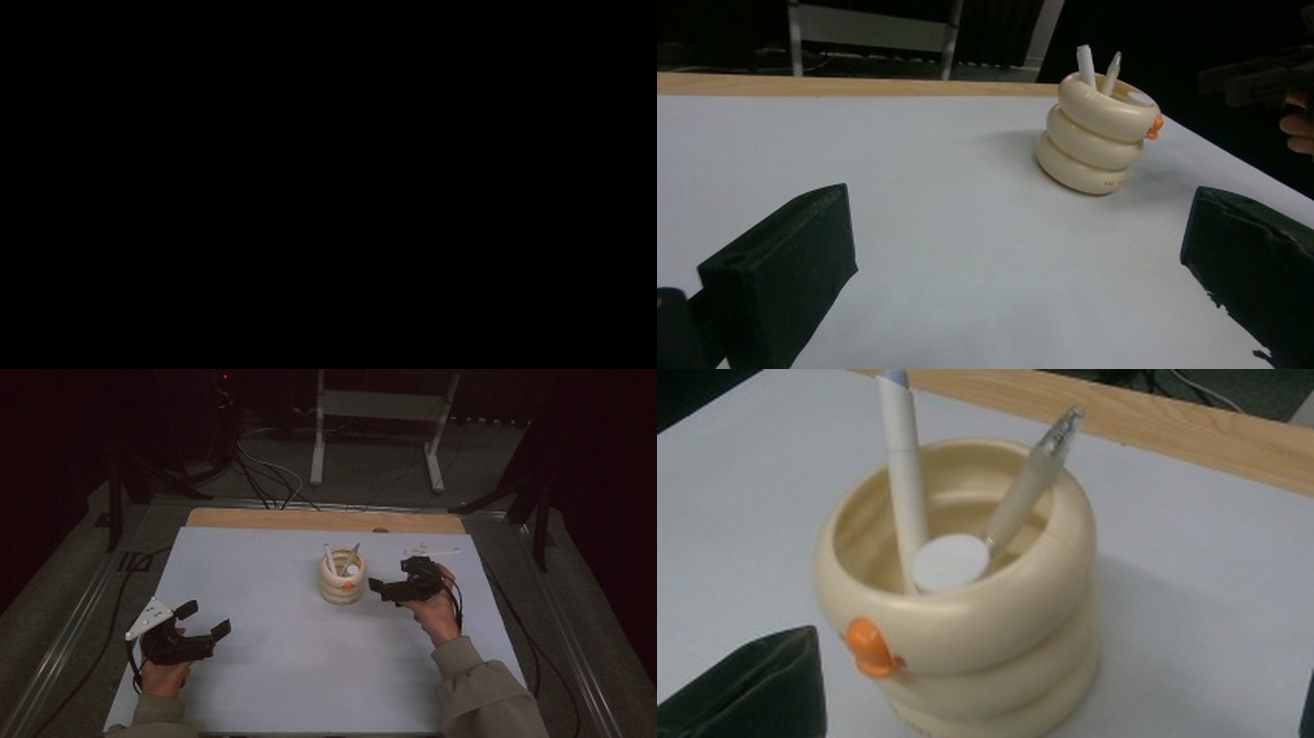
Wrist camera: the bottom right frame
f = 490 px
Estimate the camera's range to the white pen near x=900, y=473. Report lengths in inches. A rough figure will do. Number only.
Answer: 7
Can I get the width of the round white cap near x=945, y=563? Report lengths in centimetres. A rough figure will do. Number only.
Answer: 2
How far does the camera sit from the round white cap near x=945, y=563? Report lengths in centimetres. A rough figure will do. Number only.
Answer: 15
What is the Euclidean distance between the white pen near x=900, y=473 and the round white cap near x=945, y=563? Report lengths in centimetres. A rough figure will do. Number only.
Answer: 5
